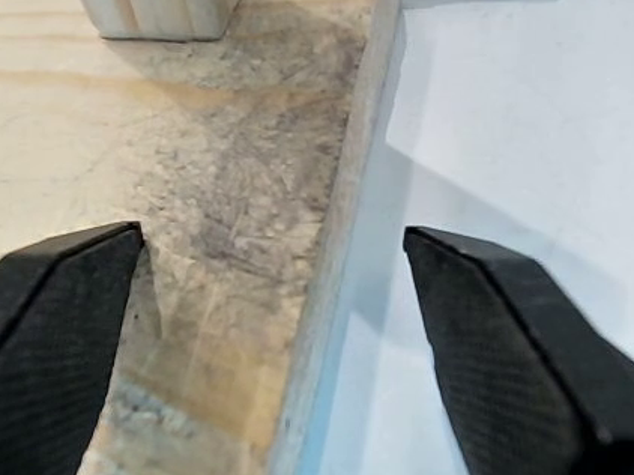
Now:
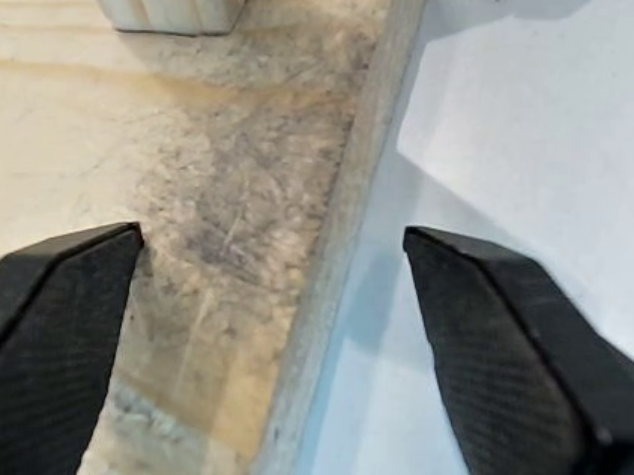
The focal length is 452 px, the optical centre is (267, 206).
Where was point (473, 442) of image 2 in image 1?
on the gripper
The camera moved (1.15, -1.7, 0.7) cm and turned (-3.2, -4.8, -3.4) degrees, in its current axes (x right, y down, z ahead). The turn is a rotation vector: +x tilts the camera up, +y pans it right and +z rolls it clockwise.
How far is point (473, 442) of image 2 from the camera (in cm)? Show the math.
Match in image 1: it moves with the camera, so can't triangulate
Depth ≈ 6.9 cm
